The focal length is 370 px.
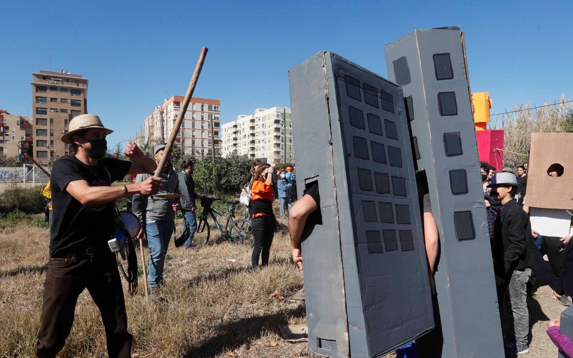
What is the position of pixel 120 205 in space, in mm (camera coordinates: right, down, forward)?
(-6335, 1022, 14006)

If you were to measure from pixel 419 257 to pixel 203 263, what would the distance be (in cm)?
548

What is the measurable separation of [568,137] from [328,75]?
450 centimetres

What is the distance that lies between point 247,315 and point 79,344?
177cm

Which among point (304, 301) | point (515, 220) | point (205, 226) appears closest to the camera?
point (515, 220)

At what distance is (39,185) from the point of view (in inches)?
667

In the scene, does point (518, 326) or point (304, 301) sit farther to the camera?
point (304, 301)

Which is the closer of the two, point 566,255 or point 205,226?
point 566,255

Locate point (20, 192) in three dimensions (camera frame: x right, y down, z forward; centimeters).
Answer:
(-1064, 53, 1469)

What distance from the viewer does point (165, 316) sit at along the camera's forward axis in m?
3.73

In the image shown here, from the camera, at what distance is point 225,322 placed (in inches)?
161

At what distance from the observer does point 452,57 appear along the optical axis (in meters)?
2.61

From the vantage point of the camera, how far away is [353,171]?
2.07 metres

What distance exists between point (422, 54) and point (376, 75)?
435 mm

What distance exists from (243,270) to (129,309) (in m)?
2.57

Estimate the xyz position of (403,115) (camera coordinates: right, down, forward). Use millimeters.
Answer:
(804, -439, 2541)

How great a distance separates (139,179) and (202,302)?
205 centimetres

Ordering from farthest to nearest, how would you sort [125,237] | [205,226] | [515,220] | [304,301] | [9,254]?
[205,226], [9,254], [304,301], [515,220], [125,237]

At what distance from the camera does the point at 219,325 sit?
4.02 meters

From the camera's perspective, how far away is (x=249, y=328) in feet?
12.9

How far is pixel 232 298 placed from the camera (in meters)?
4.69

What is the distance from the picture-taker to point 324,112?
6.88 feet

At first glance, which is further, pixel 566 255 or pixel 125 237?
pixel 566 255
